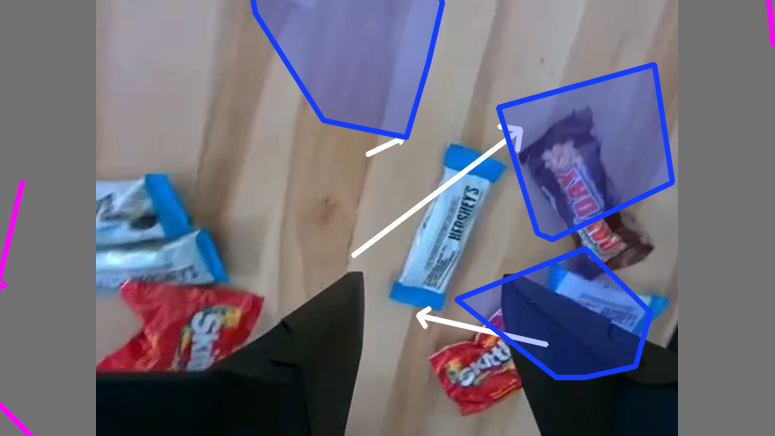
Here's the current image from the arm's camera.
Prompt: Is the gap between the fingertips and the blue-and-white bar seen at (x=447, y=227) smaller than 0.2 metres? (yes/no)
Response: Yes.

